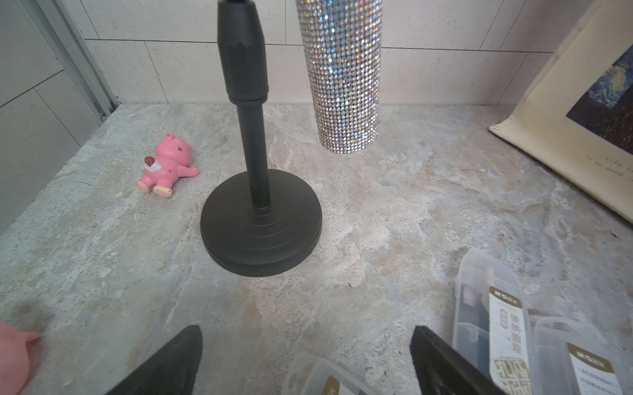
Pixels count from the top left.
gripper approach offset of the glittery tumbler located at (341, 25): 2.3in
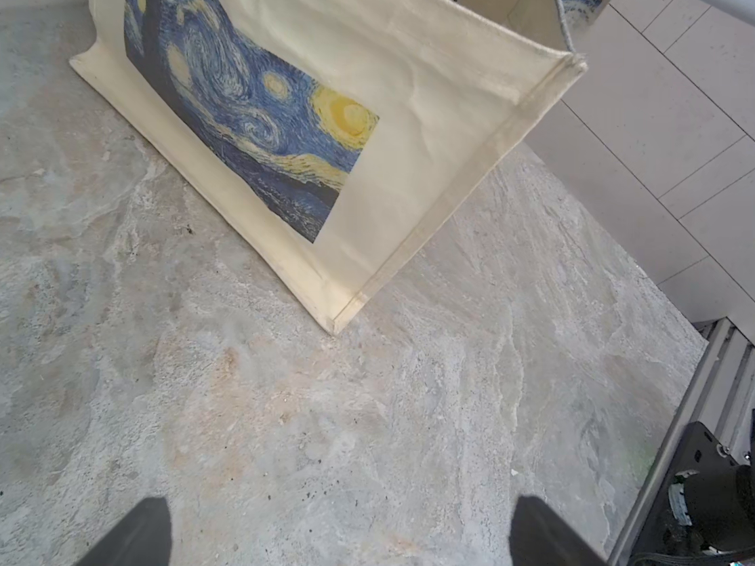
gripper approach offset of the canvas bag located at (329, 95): 8.4in
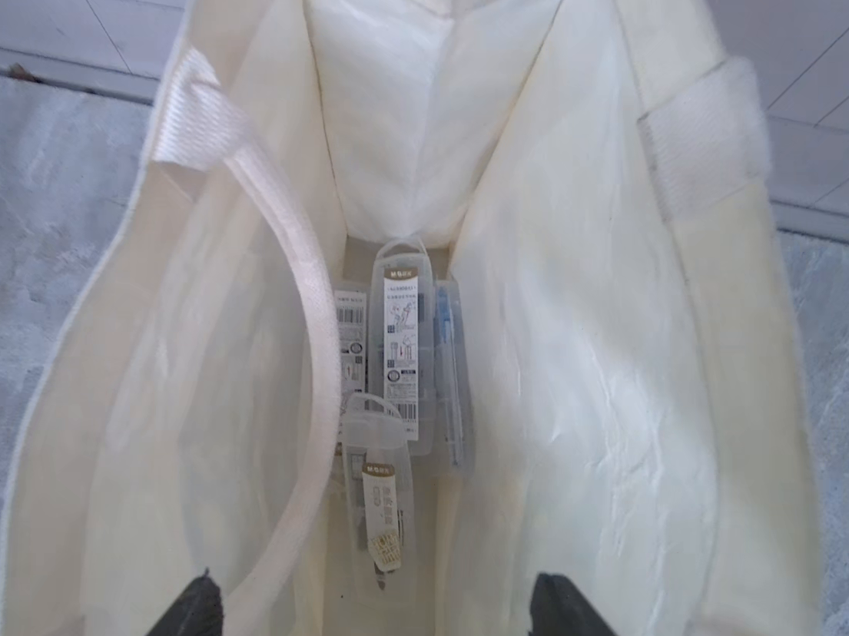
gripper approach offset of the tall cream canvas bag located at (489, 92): 7.2in
